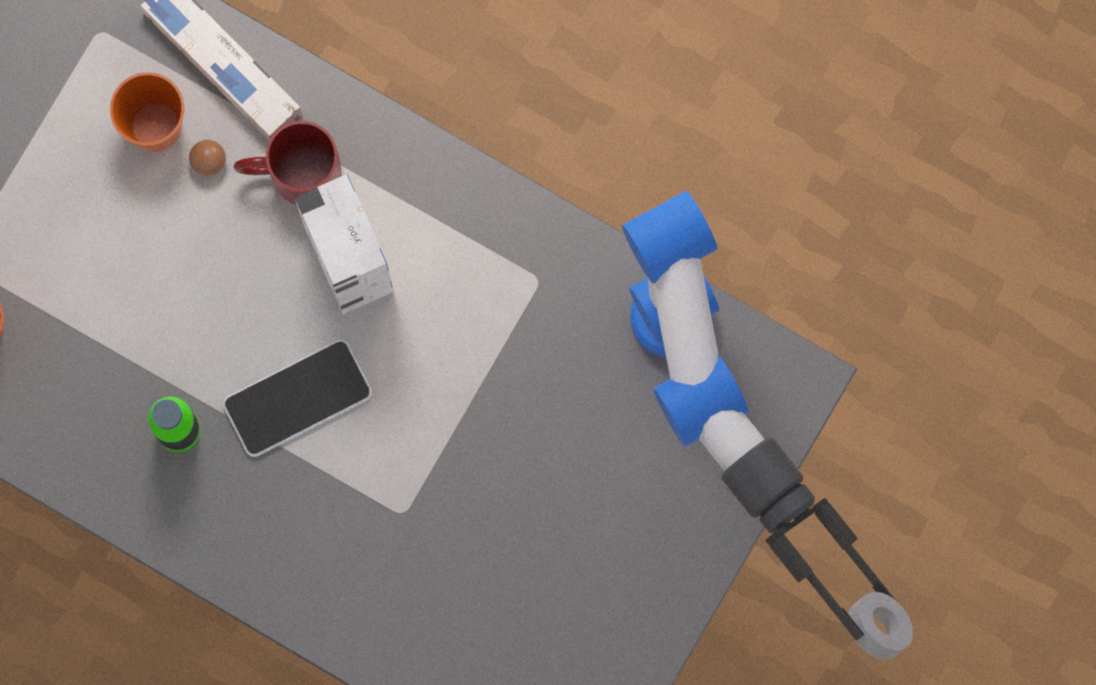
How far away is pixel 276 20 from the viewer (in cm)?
499.7

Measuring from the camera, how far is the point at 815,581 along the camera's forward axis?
3899 mm

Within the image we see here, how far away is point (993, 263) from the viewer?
4.95 m

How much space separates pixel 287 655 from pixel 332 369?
70.1 cm

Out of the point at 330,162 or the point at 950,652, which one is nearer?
the point at 330,162

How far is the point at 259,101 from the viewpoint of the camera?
429.1 centimetres

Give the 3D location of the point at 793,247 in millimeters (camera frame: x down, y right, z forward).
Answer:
(-116, 301, 4954)

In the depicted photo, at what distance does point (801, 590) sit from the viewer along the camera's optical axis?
489.1 cm

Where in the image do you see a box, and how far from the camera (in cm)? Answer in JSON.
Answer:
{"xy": [345, 243], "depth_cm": 412.6}

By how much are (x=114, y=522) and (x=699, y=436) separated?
0.69m

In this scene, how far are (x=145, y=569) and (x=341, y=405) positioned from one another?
0.71 metres

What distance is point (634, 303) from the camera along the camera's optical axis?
4.26 m

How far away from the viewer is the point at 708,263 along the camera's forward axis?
4952 millimetres

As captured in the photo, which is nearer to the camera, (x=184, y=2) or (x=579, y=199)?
(x=184, y=2)

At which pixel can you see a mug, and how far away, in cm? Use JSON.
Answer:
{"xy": [296, 159], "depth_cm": 431.7}

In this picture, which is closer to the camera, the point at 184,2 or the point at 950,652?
the point at 184,2

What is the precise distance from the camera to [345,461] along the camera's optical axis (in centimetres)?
427.2

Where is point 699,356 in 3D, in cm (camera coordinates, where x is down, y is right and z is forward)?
(1.4, 14.8, 392.4)

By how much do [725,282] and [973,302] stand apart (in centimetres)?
30.5
